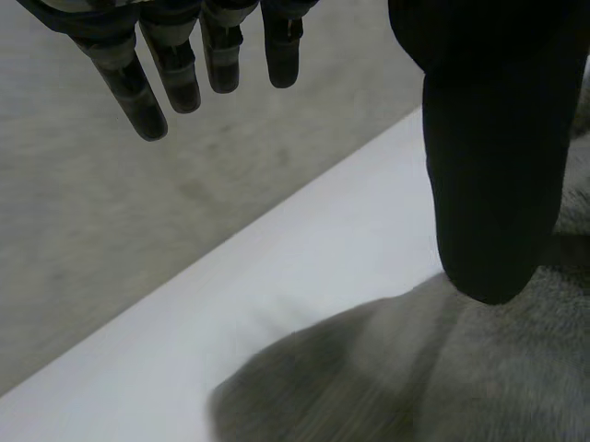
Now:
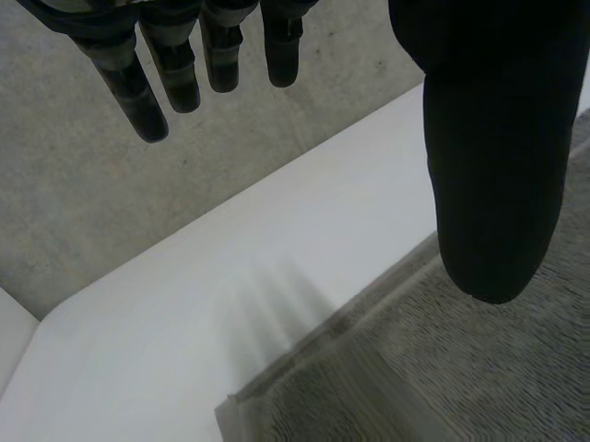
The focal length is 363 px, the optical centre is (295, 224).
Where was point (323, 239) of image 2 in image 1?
[199, 377]
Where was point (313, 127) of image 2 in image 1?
[216, 224]
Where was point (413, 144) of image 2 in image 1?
[313, 239]
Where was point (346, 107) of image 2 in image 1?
[250, 200]
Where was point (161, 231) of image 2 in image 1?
[25, 368]
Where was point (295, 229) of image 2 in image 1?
[173, 361]
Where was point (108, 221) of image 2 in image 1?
out of view
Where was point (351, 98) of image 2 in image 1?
[255, 190]
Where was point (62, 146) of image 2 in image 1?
out of view
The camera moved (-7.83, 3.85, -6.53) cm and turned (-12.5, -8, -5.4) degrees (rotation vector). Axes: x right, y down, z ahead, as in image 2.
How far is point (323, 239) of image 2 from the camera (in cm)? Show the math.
In image 1: (199, 377)
Lens distortion: small
Without the rotation = (199, 377) rotated by (12.5, 8, 5.4) degrees = (247, 281)
Parallax in x = 247 - 323 = -76 px
Pixels from centre = 247 - 295 = -48 px
Depth = (focal length * move right - pixels from centre * move ahead) / parallax = (363 * (-7.83) - (-48) * (-6.53)) / (-76) = (-2842.29 - 313.44) / (-76) = -3155.73 / (-76) = 41.5 cm
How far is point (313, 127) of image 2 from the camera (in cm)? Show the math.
In image 1: (216, 224)
Lens distortion: small
Without the rotation = (216, 224) rotated by (12.5, 8, 5.4) degrees = (271, 139)
Parallax in x = 271 - 313 = -42 px
Pixels from centre = 271 - 295 = -24 px
Depth = (focal length * move right - pixels from centre * move ahead) / parallax = (363 * (-7.83) - (-24) * (-6.53)) / (-42) = (-2842.29 - 156.72) / (-42) = -2999.01 / (-42) = 71.4 cm
